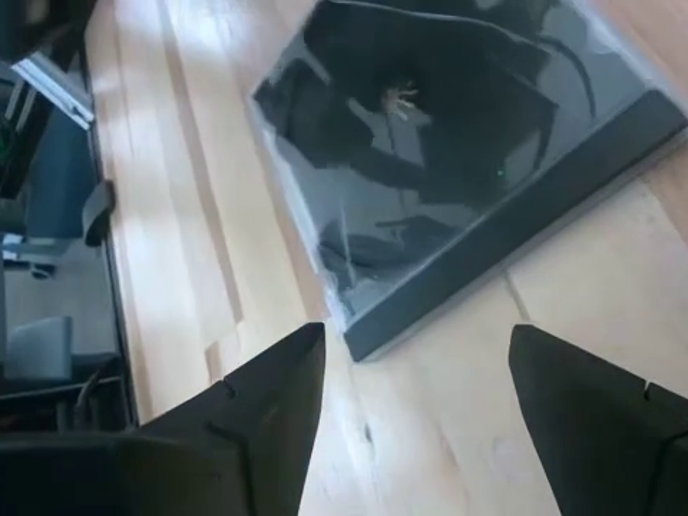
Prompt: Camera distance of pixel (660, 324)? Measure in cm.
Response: around 10.8 cm

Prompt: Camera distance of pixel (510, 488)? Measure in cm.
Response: around 13.1 cm

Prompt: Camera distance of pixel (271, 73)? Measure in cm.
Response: around 23.6 cm

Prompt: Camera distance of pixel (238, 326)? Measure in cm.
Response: around 23.9 cm

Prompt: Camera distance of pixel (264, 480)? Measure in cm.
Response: around 6.8 cm

